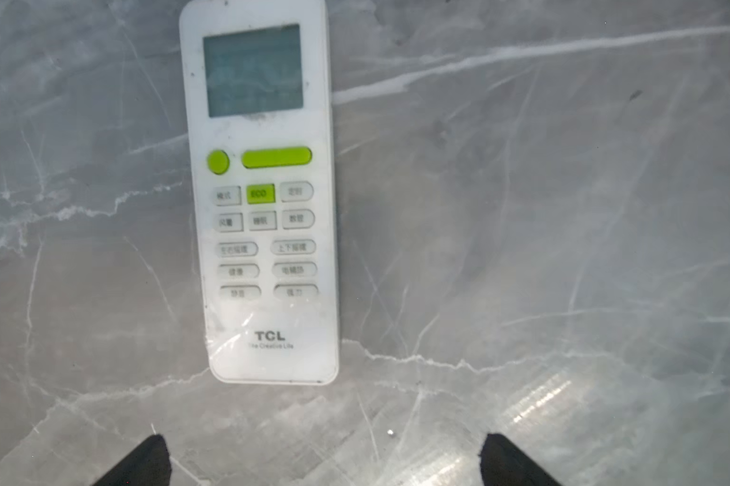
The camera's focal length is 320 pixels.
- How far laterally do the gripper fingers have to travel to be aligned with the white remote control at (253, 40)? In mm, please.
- 24 millimetres to the left
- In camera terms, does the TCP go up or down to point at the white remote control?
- up
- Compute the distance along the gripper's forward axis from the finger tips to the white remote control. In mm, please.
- 80 millimetres
